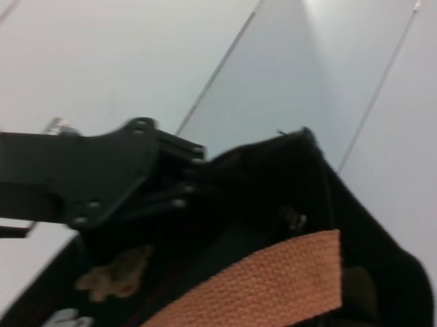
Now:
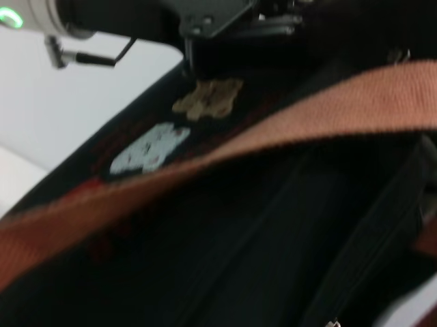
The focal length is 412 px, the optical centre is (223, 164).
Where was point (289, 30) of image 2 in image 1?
[181, 203]
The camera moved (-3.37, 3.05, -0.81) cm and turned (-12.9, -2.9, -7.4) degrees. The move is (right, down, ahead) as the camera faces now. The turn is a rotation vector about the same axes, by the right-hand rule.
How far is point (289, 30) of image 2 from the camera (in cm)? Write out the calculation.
In image 1: (181, 203)
Lens distortion: small
Without the rotation = (181, 203) rotated by (12.9, 2.9, 7.4) degrees = (203, 106)
Shift in x = 203 - 289 = -86 px
Pixels from centre = 203 - 223 = -20 px
Depth = (focal length × move right - pixels from centre × move ahead) / shift = (412 × (-3.37) - (-20) × (-0.81)) / (-86) = (-1388.44 - 16.2) / (-86) = -1404.64 / (-86) = 16.3 cm
